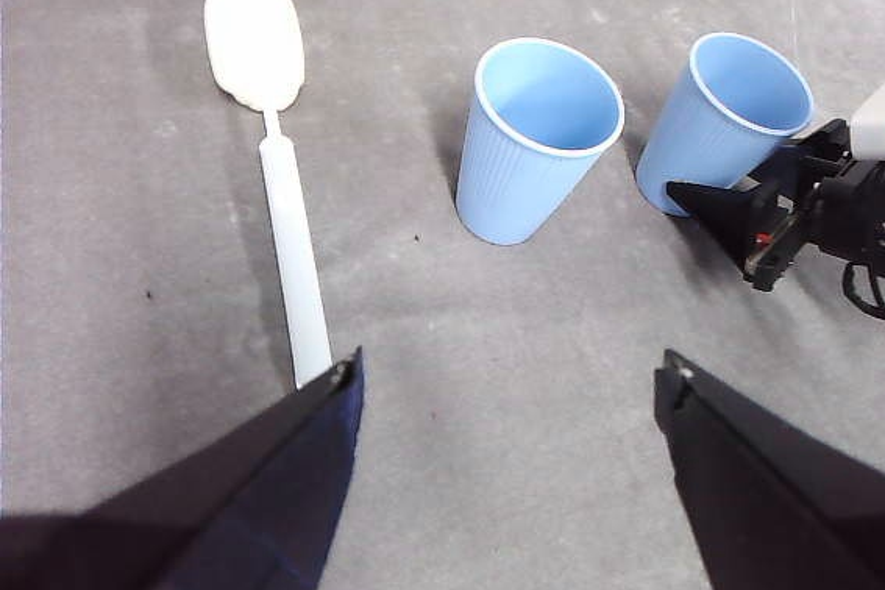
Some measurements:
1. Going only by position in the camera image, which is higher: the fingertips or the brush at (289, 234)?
The brush at (289, 234) is higher in the camera image.
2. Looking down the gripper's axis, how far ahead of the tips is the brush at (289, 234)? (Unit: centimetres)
Along the gripper's pointing direction, the brush at (289, 234) lies ahead of the fingertips by 25.6 centimetres.
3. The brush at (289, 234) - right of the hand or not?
No.
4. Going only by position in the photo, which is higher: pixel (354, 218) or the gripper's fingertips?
Pixel (354, 218) is higher in the photo.
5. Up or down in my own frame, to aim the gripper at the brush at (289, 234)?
In the gripper's frame, the vertical direction toward the brush at (289, 234) is down.
